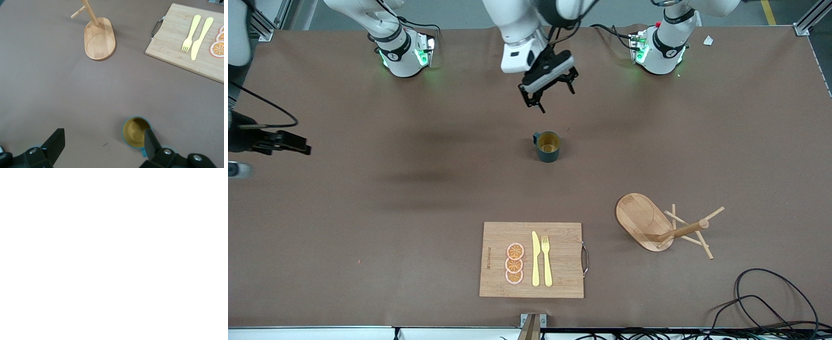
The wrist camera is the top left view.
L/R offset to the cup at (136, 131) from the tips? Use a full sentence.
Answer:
The side offset from the fingertips to the cup at (136, 131) works out to 8.2 centimeters right.
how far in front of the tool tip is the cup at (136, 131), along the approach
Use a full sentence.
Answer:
For the fingertips to be even with the cup at (136, 131), the arm must advance 25.7 centimeters.
